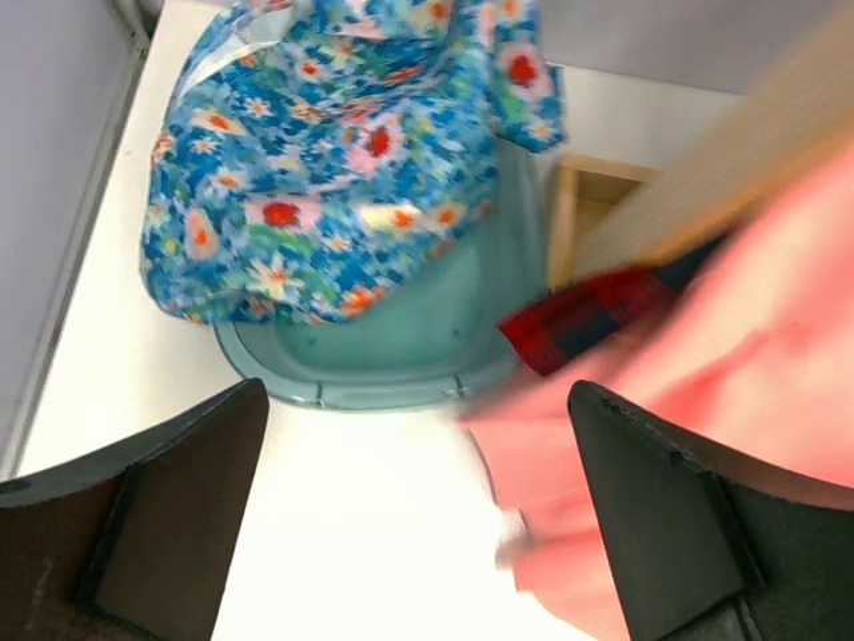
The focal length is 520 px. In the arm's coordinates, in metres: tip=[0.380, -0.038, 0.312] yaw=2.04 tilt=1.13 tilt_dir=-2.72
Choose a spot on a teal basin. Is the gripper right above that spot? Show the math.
Teal basin: pixel (400, 353)
Spot straight below the gripper: (389, 441)
Error right in the image ≈ 0.007 m
Error up in the image ≈ 0.072 m
Image right, in the arm's axes = (cos(yaw), sin(yaw)) = (cos(2.04), sin(2.04)) = (-0.452, 0.892)
Image up, in the arm's axes = (-sin(yaw), cos(yaw)) = (-0.892, -0.452)
Move = error right × image right + error up × image up = 0.007 × (-0.452, 0.892) + 0.072 × (-0.892, -0.452) = (-0.067, -0.026) m
New position = tip + move = (0.380, -0.038) + (-0.067, -0.026) = (0.313, -0.064) m
Length of the move = √((-0.067)² + (-0.026)²) = 0.072 m
Lined up (within 0.02 m)? 0.072 ≥ 0.02, so no
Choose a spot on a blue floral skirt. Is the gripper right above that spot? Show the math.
Blue floral skirt: pixel (347, 147)
Spot straight below the gripper: (389, 441)
Error right in the image ≈ -0.042 m
Error up in the image ≈ 0.215 m
Image right, in the arm's axes = (cos(yaw), sin(yaw)) = (cos(2.04), sin(2.04)) = (-0.452, 0.892)
Image up, in the arm's axes = (-sin(yaw), cos(yaw)) = (-0.892, -0.452)
Move = error right × image right + error up × image up = -0.042 × (-0.452, 0.892) + 0.215 × (-0.892, -0.452) = (-0.173, -0.135) m
New position = tip + move = (0.380, -0.038) + (-0.173, -0.135) = (0.207, -0.173) m
Length of the move = √((-0.173)² + (-0.135)²) = 0.219 m
Lined up (within 0.02 m)? 0.219 ≥ 0.02, so no
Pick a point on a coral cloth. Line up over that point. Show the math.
Coral cloth: pixel (721, 362)
Spot straight below the gripper: (389, 441)
Error right in the image ≈ 0.201 m
Error up in the image ≈ 0.044 m
Image right, in the arm's axes = (cos(yaw), sin(yaw)) = (cos(2.04), sin(2.04)) = (-0.452, 0.892)
Image up, in the arm's axes = (-sin(yaw), cos(yaw)) = (-0.892, -0.452)
Move = error right × image right + error up × image up = 0.201 × (-0.452, 0.892) + 0.044 × (-0.892, -0.452) = (-0.130, 0.159) m
New position = tip + move = (0.380, -0.038) + (-0.130, 0.159) = (0.250, 0.121) m
Length of the move = √((-0.130)² + 0.159²) = 0.205 m
Already lined up (within 0.02 m)? 0.205 ≥ 0.02, so no
